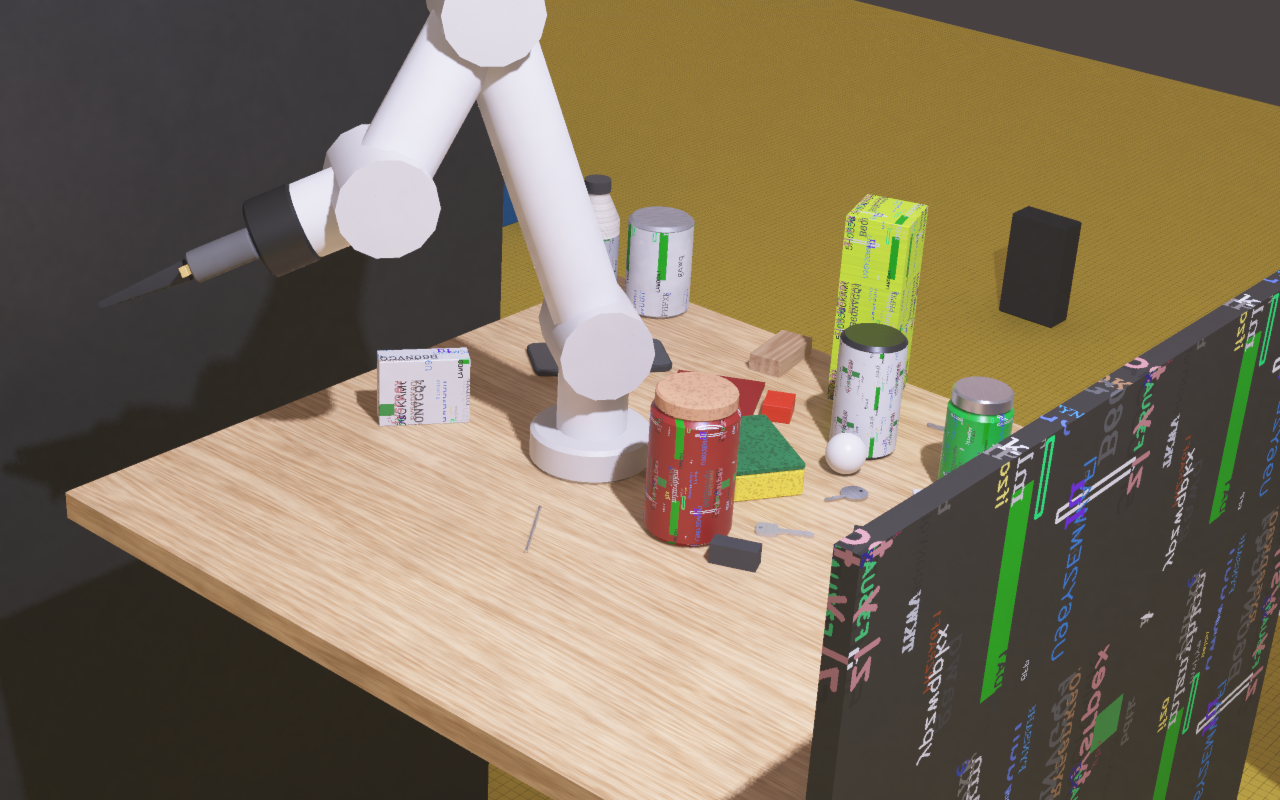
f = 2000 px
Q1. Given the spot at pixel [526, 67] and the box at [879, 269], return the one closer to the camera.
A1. The spot at pixel [526, 67].

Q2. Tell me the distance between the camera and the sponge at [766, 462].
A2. 1.88 meters.

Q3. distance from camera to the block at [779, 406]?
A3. 2.03 meters.

